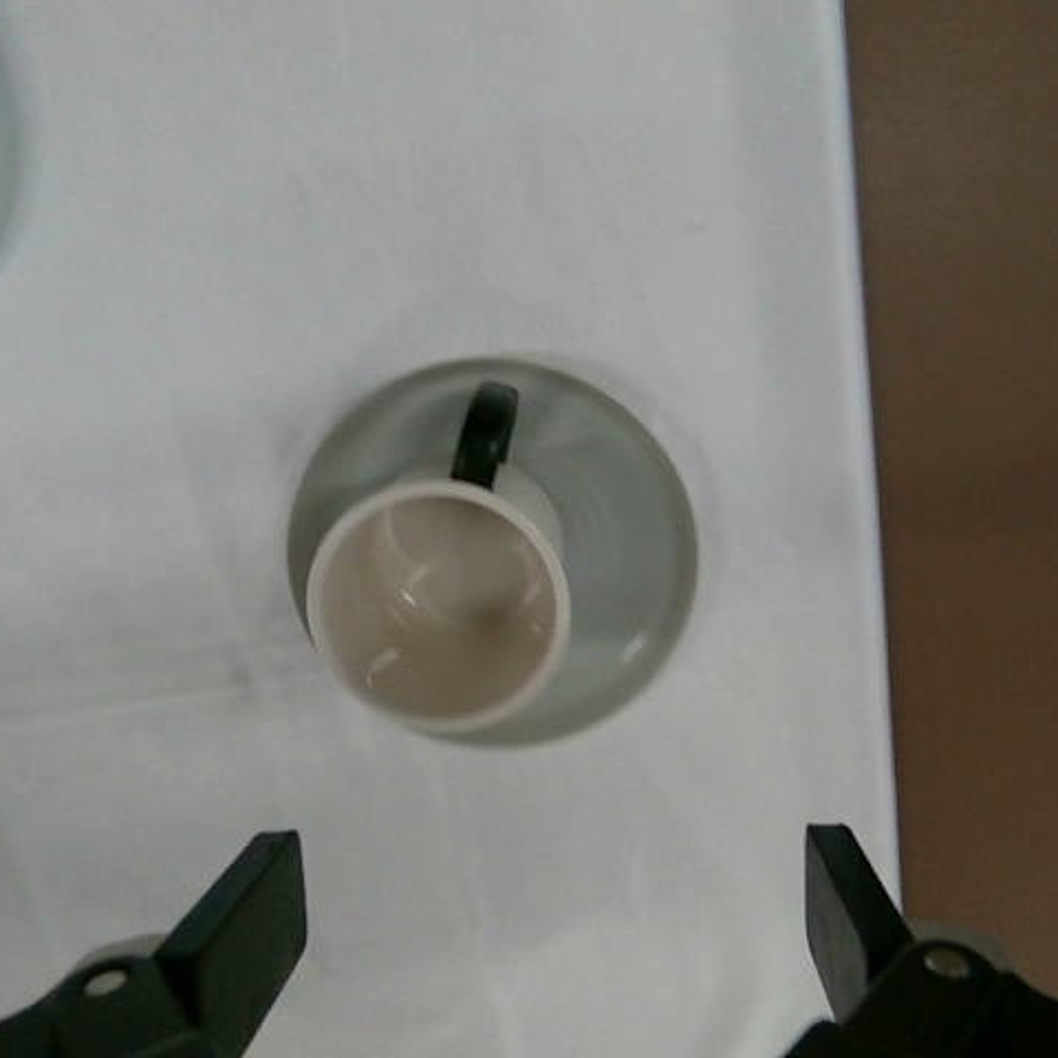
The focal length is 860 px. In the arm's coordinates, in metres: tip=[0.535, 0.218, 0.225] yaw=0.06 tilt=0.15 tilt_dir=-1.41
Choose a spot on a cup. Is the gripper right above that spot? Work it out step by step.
Cup: pixel (437, 583)
Going straight down, the gripper lands at: (573, 537)
Gap right in the picture ≈ -0.060 m
Gap up in the picture ≈ -0.019 m
Picture right, in the arm's axes = (cos(yaw), sin(yaw)) = (cos(0.06), sin(0.06)) = (0.998, 0.060)
Picture up, in the arm's axes = (-sin(yaw), cos(yaw)) = (-0.060, 0.998)
Move = gap right × picture right + gap up × picture up = -0.060 × (0.998, 0.060) + (-0.019) × (-0.060, 0.998) = (-0.059, -0.023) m
Target = tip + move = (0.535, 0.218) + (-0.059, -0.023) = (0.476, 0.195) m
Distance to move = √((-0.059)² + (-0.023)²) = 0.063 m
Lined up (within 0.02 m)? 0.063 ≥ 0.02, so no
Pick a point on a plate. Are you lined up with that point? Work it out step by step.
Plate: pixel (609, 474)
Going straight down, the gripper lands at: (573, 537)
Gap right in the picture ≈ 0.016 m
Gap up in the picture ≈ 0.027 m
Picture right, in the arm's axes = (cos(yaw), sin(yaw)) = (cos(0.06), sin(0.06)) = (0.998, 0.060)
Picture up, in the arm's axes = (-sin(yaw), cos(yaw)) = (-0.060, 0.998)
Move = gap right × picture right + gap up × picture up = 0.016 × (0.998, 0.060) + 0.027 × (-0.060, 0.998) = (0.014, 0.028) m
Target = tip + move = (0.535, 0.218) + (0.014, 0.028) = (0.549, 0.246) m
Distance to move = √(0.014² + 0.028²) = 0.031 m
Lined up (within 0.02 m)? 0.031 ≥ 0.02, so no
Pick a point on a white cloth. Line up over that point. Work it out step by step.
White cloth: pixel (285, 203)
Going straight down, the gripper lands at: (573, 537)
Gap right in the picture ≈ -0.112 m
Gap up in the picture ≈ 0.140 m
Picture right, in the arm's axes = (cos(yaw), sin(yaw)) = (cos(0.06), sin(0.06)) = (0.998, 0.060)
Picture up, in the arm's axes = (-sin(yaw), cos(yaw)) = (-0.060, 0.998)
Move = gap right × picture right + gap up × picture up = -0.112 × (0.998, 0.060) + 0.140 × (-0.060, 0.998) = (-0.120, 0.133) m
Target = tip + move = (0.535, 0.218) + (-0.120, 0.133) = (0.415, 0.351) m
Distance to move = √((-0.120)² + 0.133²) = 0.179 m
Lined up to begin with (within 0.02 m)? 0.179 ≥ 0.02, so no
